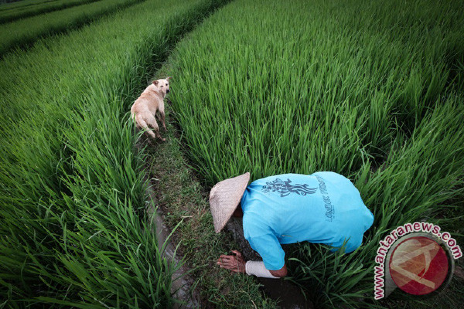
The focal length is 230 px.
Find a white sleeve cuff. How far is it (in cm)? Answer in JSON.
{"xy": [258, 269], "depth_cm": 132.9}
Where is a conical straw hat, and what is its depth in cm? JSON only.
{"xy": [226, 199], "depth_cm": 120.7}
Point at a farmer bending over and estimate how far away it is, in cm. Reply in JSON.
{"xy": [288, 216], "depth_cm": 113.5}
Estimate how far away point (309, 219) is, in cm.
112.4
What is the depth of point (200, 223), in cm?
174.1
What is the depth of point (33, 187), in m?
1.47
